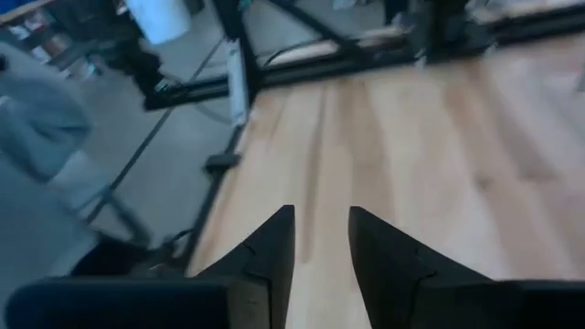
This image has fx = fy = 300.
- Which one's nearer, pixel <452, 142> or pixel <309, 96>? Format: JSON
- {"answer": "pixel <452, 142>"}
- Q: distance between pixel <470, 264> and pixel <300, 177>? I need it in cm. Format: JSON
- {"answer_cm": 21.8}
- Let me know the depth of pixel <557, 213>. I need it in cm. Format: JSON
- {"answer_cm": 27.8}
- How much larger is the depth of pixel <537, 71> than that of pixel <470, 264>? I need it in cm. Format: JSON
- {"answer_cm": 16.4}
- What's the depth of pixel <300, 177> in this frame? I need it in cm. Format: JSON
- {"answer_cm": 40.4}
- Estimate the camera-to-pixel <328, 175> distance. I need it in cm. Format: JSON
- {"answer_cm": 39.3}
